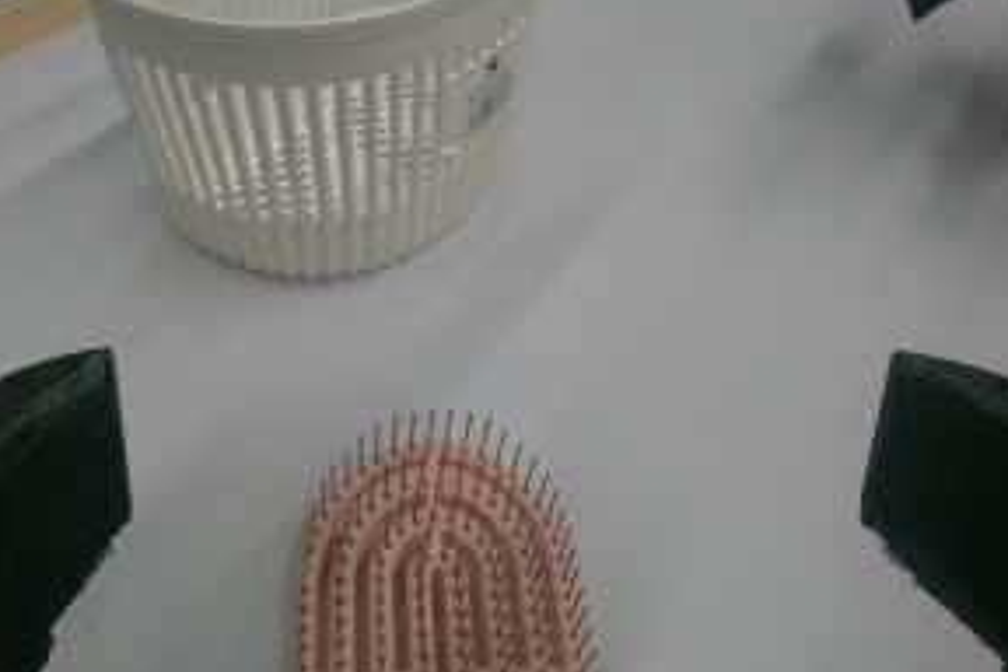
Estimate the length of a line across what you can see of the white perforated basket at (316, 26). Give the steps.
True size ≈ 12.4 cm
Opposite edges: (124, 91), (512, 91)
Apparent size = 512 - 124 = 388 px
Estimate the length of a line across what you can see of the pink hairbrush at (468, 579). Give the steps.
True size ≈ 7.4 cm
Opposite edges: (299, 579), (579, 579)
Apparent size = 579 - 299 = 280 px
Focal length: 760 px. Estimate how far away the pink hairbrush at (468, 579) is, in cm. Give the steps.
Distance from the camera = focal length · true size / apparent size = 760 · 7.4 / 280 = 20.1 cm
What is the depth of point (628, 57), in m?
0.386
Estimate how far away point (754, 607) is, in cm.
20.5
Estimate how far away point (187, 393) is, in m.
0.242
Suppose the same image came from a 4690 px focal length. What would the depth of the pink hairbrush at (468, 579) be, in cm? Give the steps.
Distance from the camera = focal length · true size / apparent size = 4690 · 7.4 / 280 = 124.0 cm
